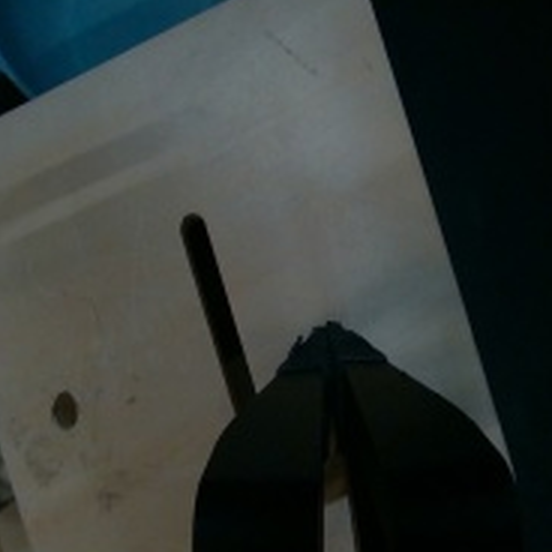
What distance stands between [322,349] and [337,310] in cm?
3.3

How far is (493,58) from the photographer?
0.271m

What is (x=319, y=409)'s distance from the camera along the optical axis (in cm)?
9.5

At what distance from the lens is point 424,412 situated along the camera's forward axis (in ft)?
0.294

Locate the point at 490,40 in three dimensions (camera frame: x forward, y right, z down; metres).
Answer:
(0.272, 0.126, -0.104)

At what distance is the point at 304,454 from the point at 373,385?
0.027m

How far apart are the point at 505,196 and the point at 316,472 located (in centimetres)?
23.7

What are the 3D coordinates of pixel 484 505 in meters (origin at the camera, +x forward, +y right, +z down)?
(0.069, 0.032, 0.026)

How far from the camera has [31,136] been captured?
0.160 meters

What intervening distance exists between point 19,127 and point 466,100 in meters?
0.228

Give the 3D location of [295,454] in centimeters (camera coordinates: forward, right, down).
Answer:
(8.1, 0.3, 2.3)

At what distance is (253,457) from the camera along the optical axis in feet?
0.263

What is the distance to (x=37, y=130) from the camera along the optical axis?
6.28 inches

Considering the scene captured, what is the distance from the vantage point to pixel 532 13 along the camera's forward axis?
0.271 m

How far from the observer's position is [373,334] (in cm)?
15.3

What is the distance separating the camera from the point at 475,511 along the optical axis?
0.069 metres
